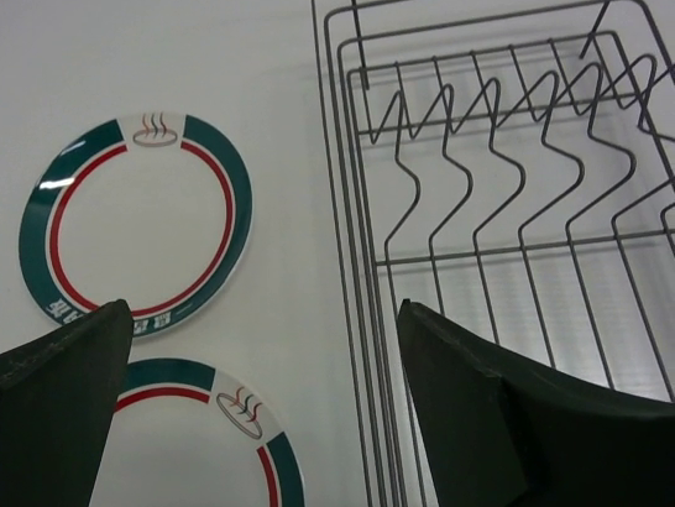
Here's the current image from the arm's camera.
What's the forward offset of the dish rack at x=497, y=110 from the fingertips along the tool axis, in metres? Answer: 0.259 m.
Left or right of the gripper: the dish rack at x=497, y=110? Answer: Right.
